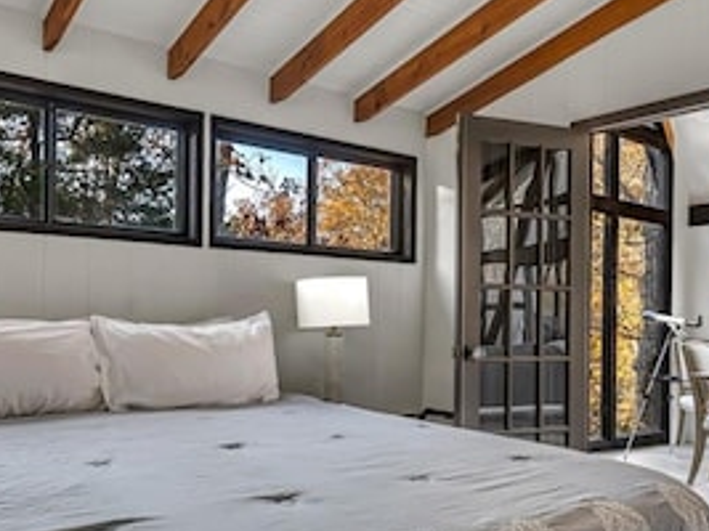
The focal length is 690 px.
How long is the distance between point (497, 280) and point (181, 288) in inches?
68.7

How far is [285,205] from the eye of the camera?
4.22 meters

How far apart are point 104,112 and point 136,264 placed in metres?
0.77

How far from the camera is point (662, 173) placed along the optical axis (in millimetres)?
7101

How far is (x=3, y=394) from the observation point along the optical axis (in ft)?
7.55

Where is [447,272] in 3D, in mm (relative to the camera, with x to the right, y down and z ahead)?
(565, 65, 4725)

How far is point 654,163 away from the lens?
7017 millimetres

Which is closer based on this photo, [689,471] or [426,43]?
[426,43]

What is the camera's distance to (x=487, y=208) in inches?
158

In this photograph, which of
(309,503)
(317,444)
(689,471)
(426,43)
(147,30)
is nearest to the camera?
(309,503)

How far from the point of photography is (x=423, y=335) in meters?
4.79

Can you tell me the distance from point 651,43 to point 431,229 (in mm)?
1558

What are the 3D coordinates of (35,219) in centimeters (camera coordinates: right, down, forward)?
(-152, -22, 311)

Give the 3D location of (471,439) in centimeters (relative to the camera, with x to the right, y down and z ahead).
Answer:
(34, 54, 214)

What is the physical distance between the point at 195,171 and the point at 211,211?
8.9 inches

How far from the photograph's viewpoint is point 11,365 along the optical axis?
2.35 metres

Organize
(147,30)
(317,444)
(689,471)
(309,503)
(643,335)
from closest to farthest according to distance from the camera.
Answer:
(309,503), (317,444), (147,30), (689,471), (643,335)

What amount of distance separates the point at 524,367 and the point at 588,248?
804mm

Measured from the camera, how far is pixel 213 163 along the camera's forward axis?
3.78m

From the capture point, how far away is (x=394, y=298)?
463 cm

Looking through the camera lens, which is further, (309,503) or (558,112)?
(558,112)

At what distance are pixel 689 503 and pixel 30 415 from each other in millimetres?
2087
